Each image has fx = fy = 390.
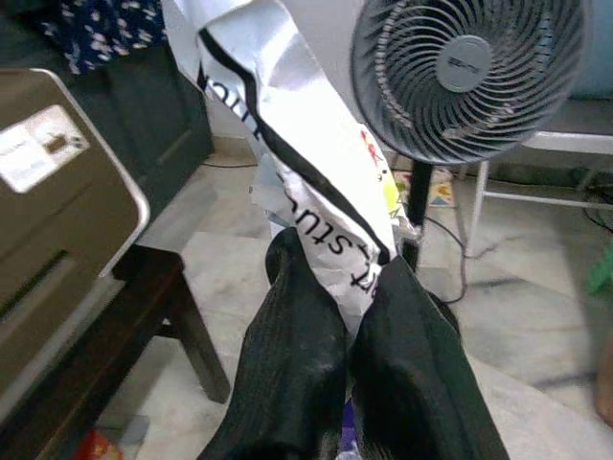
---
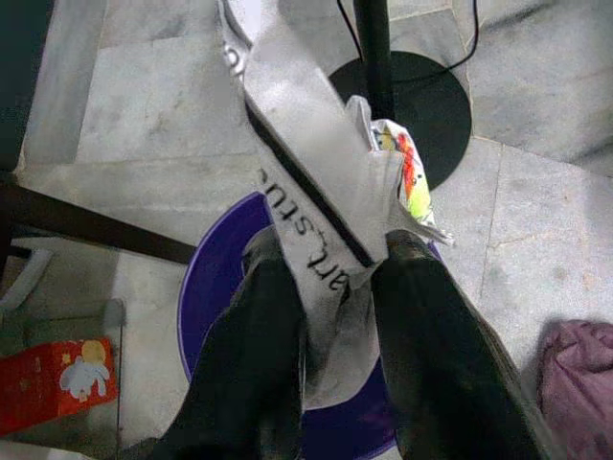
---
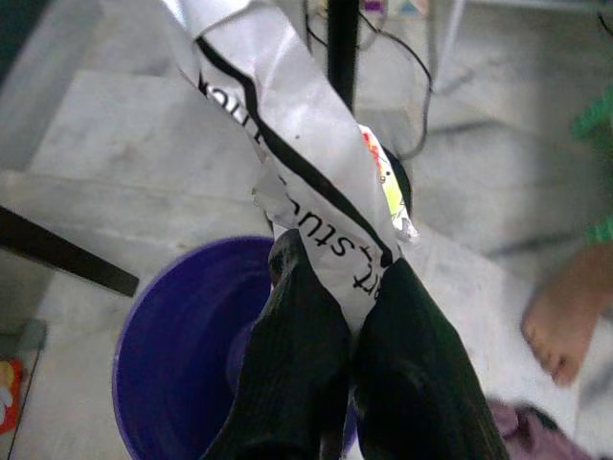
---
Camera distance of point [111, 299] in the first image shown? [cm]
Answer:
52.6 cm
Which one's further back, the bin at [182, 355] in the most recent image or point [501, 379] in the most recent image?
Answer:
point [501, 379] in the most recent image
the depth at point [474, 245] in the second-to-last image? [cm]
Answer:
61.7 cm
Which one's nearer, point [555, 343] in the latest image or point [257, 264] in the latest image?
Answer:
point [257, 264] in the latest image
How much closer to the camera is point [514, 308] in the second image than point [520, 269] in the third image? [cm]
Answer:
11.4 cm
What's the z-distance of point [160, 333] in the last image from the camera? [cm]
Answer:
45.7 cm
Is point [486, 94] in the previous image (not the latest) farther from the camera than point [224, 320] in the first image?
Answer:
no
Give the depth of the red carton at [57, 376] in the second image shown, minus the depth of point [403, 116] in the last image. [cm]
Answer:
-21.7 cm
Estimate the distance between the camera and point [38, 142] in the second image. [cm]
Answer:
88.3 cm
